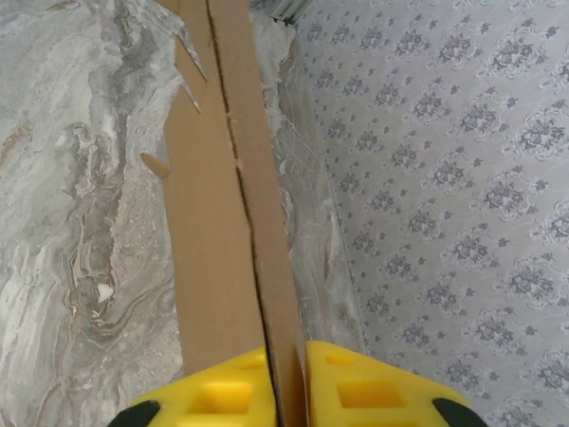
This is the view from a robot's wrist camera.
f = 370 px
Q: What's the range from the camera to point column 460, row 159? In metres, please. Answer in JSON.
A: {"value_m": 0.538}
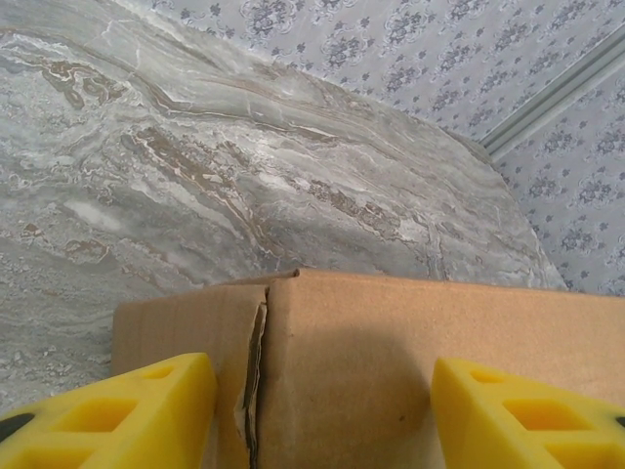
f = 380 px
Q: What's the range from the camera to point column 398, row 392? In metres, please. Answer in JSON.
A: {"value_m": 0.095}
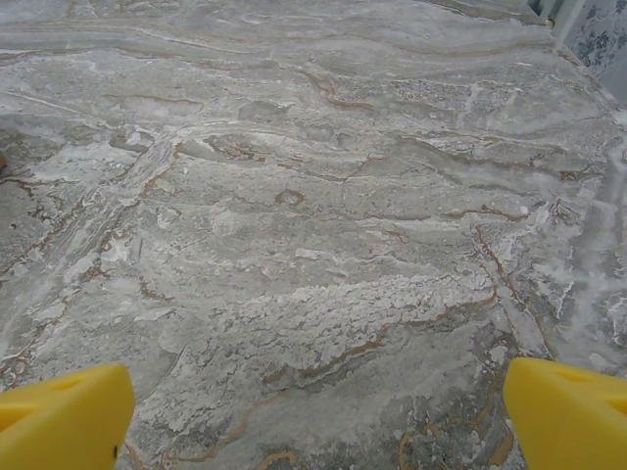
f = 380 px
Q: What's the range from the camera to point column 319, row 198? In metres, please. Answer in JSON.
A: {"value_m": 0.202}
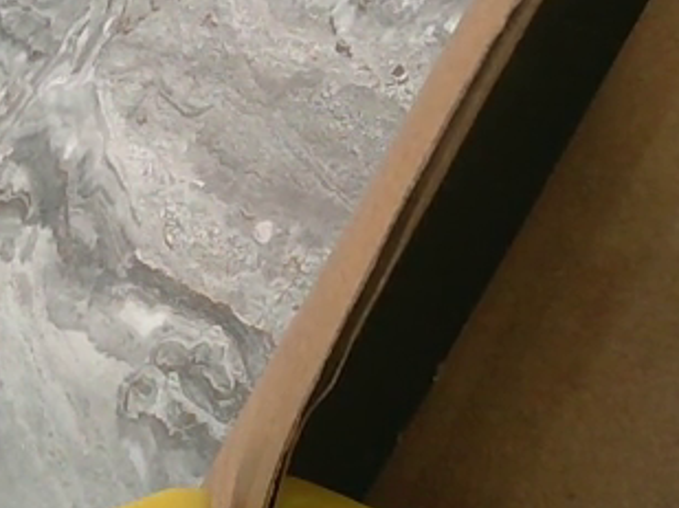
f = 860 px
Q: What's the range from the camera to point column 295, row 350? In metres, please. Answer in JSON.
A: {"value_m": 0.082}
